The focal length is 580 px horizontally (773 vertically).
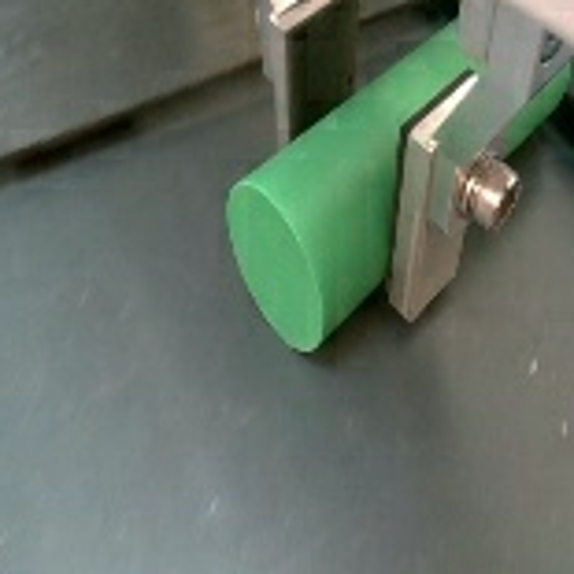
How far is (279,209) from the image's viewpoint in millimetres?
124

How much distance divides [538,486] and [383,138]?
6.7 cm

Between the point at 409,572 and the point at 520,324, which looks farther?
the point at 520,324

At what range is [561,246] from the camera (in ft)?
0.51

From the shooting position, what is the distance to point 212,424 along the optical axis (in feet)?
0.42

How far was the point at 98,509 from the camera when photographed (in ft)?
0.39

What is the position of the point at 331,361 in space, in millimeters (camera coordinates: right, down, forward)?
(11, 13, 137)

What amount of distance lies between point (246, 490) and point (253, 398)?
0.02m

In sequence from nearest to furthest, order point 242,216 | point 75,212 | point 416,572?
point 416,572
point 242,216
point 75,212

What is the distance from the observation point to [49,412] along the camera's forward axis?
0.13 m

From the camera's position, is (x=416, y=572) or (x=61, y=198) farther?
(x=61, y=198)

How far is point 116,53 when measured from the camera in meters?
0.18

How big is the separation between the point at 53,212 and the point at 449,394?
0.379ft

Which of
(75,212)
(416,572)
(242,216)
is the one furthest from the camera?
(75,212)

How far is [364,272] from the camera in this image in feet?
0.44

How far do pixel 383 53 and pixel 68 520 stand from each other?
15.4 centimetres

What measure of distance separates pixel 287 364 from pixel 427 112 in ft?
0.17

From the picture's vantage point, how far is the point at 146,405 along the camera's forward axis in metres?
0.13

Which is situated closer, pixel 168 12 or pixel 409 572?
pixel 409 572

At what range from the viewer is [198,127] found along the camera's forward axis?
18.8 centimetres

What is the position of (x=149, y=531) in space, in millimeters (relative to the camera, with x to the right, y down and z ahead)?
(-28, 37, 117)

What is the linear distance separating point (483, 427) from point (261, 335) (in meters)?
0.06

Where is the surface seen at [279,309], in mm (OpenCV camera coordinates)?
(-2, 4, 138)
